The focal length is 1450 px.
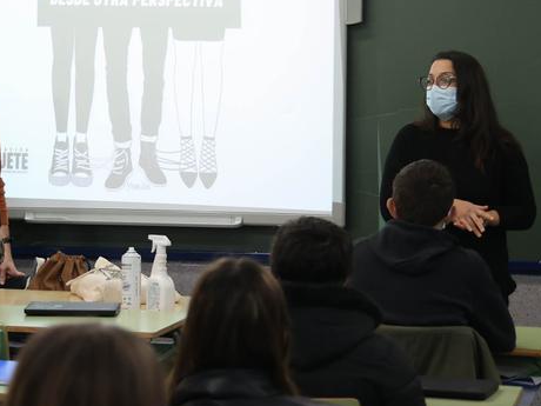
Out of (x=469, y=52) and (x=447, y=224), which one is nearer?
(x=447, y=224)

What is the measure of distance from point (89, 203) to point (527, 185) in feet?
6.84

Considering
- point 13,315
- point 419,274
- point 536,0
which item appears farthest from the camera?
point 536,0

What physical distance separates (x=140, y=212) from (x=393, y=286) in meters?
2.45

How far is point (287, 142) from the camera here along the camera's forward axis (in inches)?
244

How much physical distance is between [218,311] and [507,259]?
10.3 feet

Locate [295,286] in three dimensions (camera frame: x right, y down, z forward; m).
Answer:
(0.05, 0.17, 3.03)

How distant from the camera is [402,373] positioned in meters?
3.07

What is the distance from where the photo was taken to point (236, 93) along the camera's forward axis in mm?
6204

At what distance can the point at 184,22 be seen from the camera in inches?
245

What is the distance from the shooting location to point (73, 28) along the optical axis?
248 inches

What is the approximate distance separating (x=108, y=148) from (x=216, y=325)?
4.04 m

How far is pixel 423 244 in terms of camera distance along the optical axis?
4.06 metres

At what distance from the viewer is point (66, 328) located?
161 centimetres

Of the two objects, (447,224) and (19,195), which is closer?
(447,224)

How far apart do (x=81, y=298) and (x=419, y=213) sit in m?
1.60

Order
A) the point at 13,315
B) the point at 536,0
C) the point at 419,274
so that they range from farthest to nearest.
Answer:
the point at 536,0 > the point at 13,315 > the point at 419,274

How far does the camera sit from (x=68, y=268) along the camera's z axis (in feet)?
18.4

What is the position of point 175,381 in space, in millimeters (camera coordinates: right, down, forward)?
(-160, 301, 2448)

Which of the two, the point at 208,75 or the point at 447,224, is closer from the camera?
the point at 447,224

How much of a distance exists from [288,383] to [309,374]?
0.68 m

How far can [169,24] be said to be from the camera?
6228 millimetres

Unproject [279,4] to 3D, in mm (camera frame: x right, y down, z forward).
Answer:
(37, -843, 6144)
